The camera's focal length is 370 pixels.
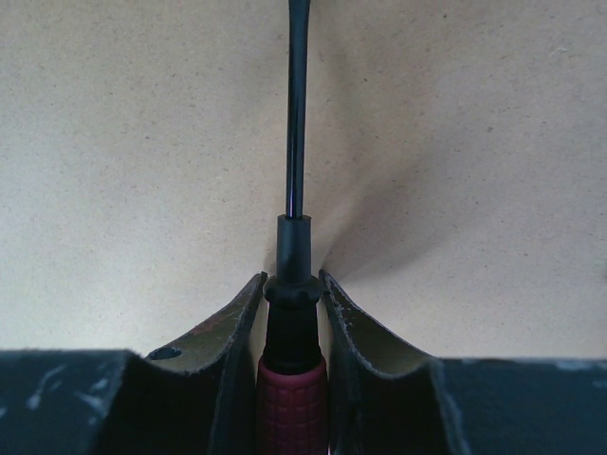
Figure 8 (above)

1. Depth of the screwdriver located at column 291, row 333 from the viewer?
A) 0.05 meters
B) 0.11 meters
B) 0.11 meters
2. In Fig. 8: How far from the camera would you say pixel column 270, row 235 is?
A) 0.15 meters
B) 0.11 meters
A) 0.15 meters
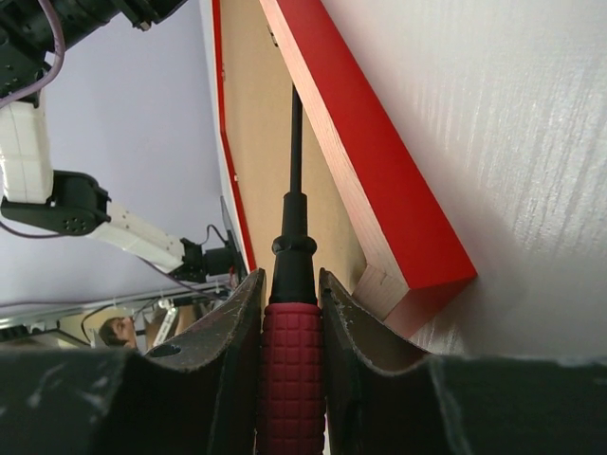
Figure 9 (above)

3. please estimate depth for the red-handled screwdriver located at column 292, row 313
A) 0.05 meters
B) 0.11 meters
B) 0.11 meters
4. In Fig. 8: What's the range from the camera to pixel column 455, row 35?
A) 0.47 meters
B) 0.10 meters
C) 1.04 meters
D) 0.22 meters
B) 0.10 meters
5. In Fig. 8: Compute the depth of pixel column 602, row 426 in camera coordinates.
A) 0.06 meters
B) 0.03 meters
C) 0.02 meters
B) 0.03 meters
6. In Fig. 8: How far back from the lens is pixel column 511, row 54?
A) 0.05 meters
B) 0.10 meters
B) 0.10 meters
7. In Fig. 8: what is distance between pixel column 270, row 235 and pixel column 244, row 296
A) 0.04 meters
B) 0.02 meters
A) 0.04 meters
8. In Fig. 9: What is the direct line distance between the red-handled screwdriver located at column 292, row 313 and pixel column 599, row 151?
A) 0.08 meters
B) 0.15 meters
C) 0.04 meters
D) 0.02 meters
A) 0.08 meters
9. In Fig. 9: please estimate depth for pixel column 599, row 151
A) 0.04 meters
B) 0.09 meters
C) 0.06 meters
C) 0.06 meters
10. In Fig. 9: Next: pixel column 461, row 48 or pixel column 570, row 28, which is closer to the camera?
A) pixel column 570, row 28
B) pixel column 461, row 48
A) pixel column 570, row 28
